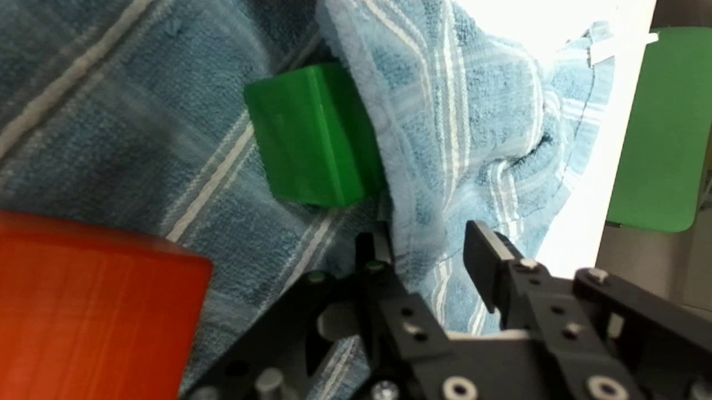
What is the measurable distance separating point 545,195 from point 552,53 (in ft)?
0.49

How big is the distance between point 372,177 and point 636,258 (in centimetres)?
170.2

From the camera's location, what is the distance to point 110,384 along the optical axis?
95mm

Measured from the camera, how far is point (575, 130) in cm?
26.6

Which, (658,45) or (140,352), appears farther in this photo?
(658,45)

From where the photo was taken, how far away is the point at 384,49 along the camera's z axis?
13.3 cm

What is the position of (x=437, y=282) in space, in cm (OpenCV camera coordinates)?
(5.2, 5.2, 24.4)

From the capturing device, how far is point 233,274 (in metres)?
0.17

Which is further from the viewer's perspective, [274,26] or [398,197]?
[274,26]

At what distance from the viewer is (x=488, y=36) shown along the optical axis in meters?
0.20

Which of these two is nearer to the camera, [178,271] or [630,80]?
[178,271]

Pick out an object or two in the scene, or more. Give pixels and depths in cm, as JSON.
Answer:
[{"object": "cloth", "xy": [417, 148], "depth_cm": 14.6}, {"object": "green block", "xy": [301, 137], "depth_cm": 14.0}]

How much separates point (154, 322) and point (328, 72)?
0.298ft

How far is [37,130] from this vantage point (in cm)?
11.6

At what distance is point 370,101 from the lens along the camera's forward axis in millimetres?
129

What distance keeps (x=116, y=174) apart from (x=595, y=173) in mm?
476

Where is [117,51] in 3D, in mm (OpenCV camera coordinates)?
(-80, -50, 128)

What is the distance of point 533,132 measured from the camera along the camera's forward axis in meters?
0.21
